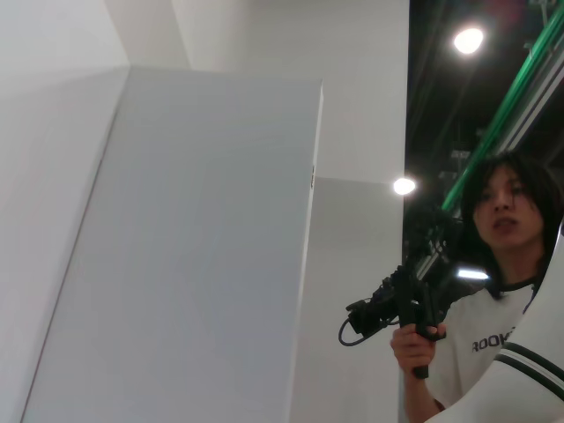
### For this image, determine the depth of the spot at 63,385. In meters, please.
0.81 metres

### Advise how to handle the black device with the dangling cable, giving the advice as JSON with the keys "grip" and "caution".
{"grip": "Hold it firmly by its upright handle", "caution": "Avoid pulling or snagging the loose cable, and don't knock the parts at the front"}

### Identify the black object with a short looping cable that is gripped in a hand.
It is a black handheld device with a grip, which looks like a camera rig or hand-held gripper.

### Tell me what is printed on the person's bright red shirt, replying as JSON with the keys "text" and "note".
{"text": "Dark lettering, partly hidden, that seems to start with ROOK", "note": "The shirt is white, not bright red."}

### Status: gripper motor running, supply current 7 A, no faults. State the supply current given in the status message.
7 A

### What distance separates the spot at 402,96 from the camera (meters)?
2.31 metres

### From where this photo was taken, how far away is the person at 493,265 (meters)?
1.17 metres

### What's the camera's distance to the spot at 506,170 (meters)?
1.14 metres

